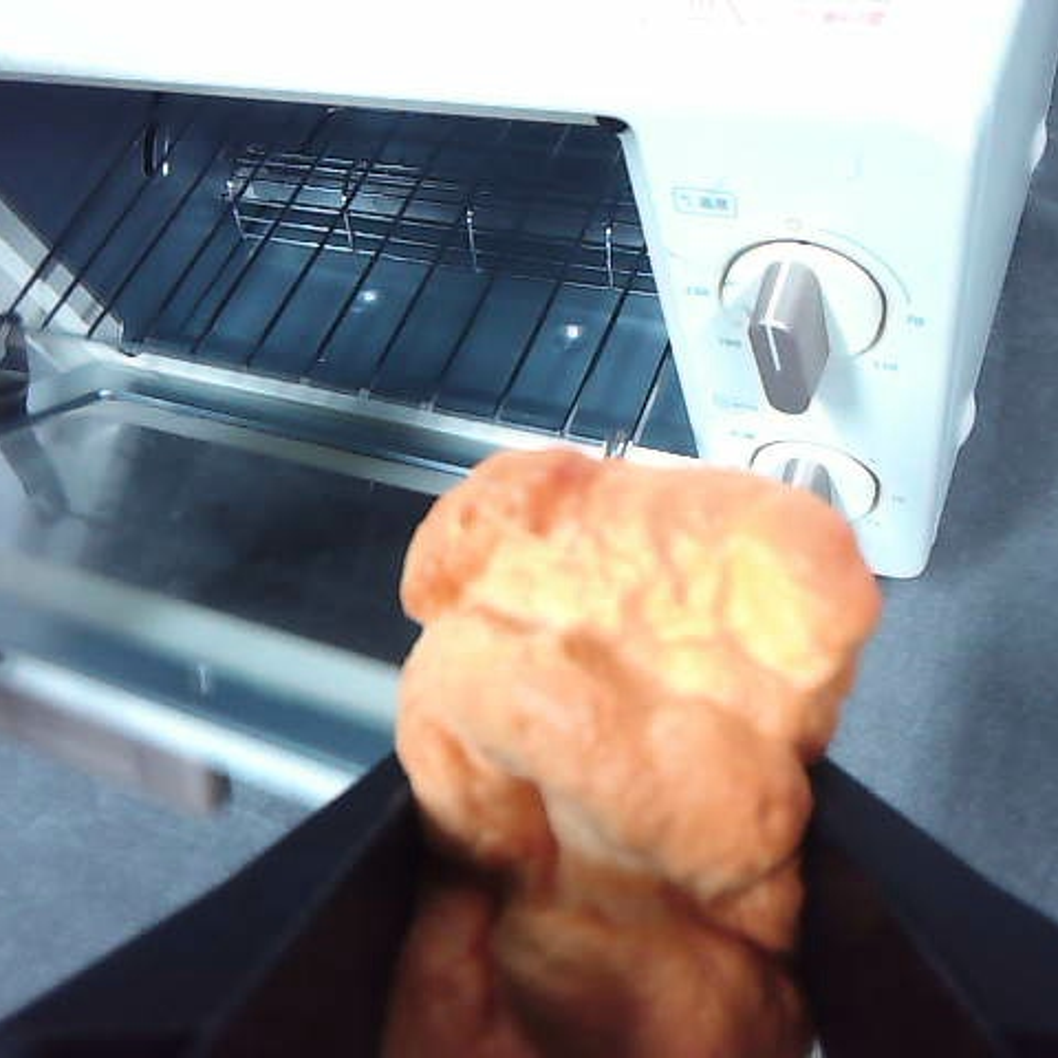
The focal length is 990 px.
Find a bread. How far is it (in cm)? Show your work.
Location: (640, 638)
Opposite edges: (397, 749), (806, 767)
Apparent size = sqrt((806 - 397)**2 + (767 - 749)**2) = 409 px
Real size ~ 4.1 cm
Distance from the camera = focal length * real size / apparent size = 990 * 4.1 / 409 = 9.9 cm
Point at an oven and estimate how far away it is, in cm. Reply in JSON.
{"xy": [849, 133], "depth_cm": 17.7}
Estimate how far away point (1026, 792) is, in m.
0.30
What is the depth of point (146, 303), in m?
0.43
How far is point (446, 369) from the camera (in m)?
0.43
